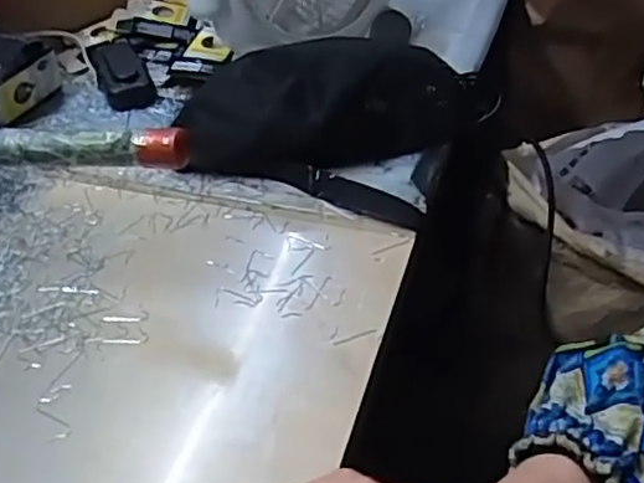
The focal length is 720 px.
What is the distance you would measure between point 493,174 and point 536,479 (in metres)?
0.453

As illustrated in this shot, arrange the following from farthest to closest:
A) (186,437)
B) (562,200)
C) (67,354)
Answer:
(562,200)
(67,354)
(186,437)

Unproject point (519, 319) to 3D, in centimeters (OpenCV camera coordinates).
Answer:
(21.9, 8.5, 80.7)

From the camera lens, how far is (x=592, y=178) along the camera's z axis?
78.9 centimetres

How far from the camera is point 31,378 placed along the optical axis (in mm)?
480

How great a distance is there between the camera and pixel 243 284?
1.755ft

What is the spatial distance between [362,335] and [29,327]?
23.8 cm

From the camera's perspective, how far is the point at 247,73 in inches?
24.50

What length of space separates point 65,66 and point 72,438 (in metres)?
0.486

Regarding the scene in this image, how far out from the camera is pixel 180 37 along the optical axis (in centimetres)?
79.9

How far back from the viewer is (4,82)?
26.29 inches

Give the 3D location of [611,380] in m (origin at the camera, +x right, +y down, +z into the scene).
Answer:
(0.146, 0.069, 0.370)

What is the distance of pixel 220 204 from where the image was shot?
60.0 centimetres

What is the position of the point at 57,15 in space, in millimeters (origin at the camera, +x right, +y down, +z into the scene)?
(-315, -269, 831)

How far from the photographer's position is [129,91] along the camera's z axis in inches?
27.95

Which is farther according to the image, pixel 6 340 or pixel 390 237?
pixel 390 237

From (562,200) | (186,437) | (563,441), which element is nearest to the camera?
(563,441)

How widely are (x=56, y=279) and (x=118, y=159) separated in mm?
145

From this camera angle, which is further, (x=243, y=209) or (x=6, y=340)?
(x=243, y=209)

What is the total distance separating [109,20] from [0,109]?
19.6 cm

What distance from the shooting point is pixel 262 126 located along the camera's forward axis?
60.3 centimetres

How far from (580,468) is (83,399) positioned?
0.300 metres

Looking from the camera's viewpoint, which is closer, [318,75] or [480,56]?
[318,75]
